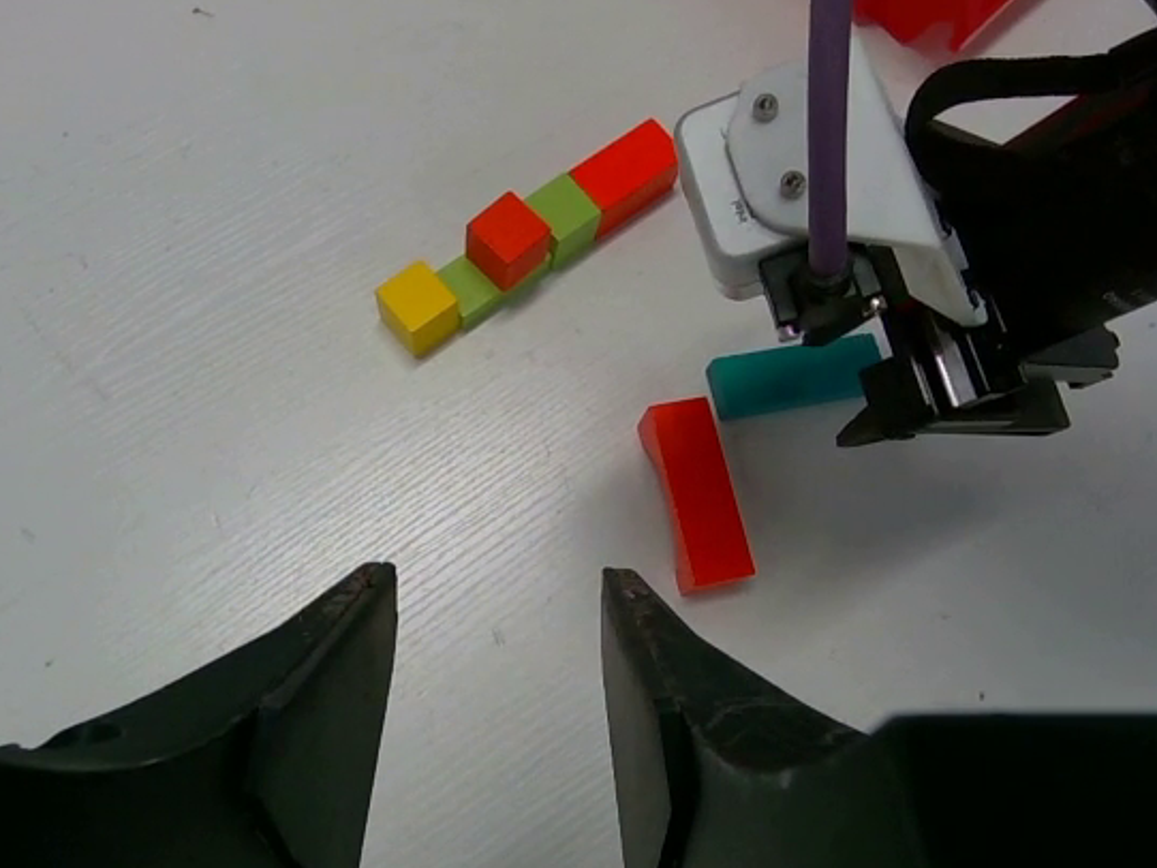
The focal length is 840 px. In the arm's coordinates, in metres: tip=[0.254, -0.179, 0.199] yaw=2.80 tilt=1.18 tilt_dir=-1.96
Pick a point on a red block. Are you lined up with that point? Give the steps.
Red block: at (681, 441)
Where the gripper would land, going straight down: (463, 673)
Error right in the image ≈ 0.084 m
Error up in the image ≈ 0.090 m
Image right, in the arm's axes = (cos(yaw), sin(yaw)) = (cos(2.80), sin(2.80)) = (-0.942, 0.335)
Image up, in the arm's axes = (-sin(yaw), cos(yaw)) = (-0.335, -0.942)
Move = error right · image right + error up · image up = 0.084 · (-0.942, 0.335) + 0.090 · (-0.335, -0.942) = (-0.109, -0.057) m
Goal = tip + move = (0.254, -0.179) + (-0.109, -0.057) = (0.145, -0.236) m
Distance to move = √((-0.109)² + (-0.057)²) = 0.123 m
Lined up (within 0.02 m)? 0.123 ≥ 0.02, so no
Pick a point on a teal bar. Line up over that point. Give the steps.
Teal bar: at (781, 377)
Where the gripper would land, going straight down: (463, 673)
Error right in the image ≈ 0.133 m
Error up in the image ≈ 0.125 m
Image right, in the arm's axes = (cos(yaw), sin(yaw)) = (cos(2.80), sin(2.80)) = (-0.942, 0.335)
Image up, in the arm's axes = (-sin(yaw), cos(yaw)) = (-0.335, -0.942)
Move = error right · image right + error up · image up = 0.133 · (-0.942, 0.335) + 0.125 · (-0.335, -0.942) = (-0.167, -0.073) m
Goal = tip + move = (0.254, -0.179) + (-0.167, -0.073) = (0.087, -0.252) m
Distance to move = √((-0.167)² + (-0.073)²) = 0.182 m
Already lined up (within 0.02 m)? 0.182 ≥ 0.02, so no
